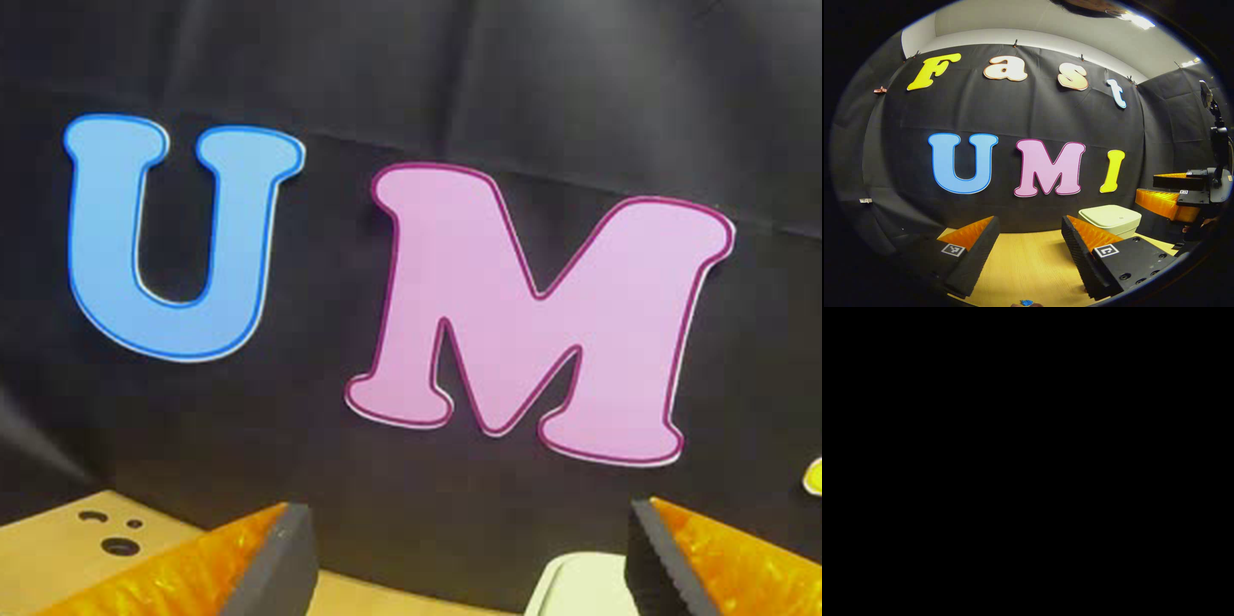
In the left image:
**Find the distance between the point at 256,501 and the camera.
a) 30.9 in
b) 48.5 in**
a

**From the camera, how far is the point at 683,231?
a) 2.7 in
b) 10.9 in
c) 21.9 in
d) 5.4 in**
c

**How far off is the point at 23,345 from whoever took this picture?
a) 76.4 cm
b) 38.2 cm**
a

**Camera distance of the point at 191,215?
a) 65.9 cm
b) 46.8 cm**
a

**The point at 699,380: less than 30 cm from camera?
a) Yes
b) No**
b

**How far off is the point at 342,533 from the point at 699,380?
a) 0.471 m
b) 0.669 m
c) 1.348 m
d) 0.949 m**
a

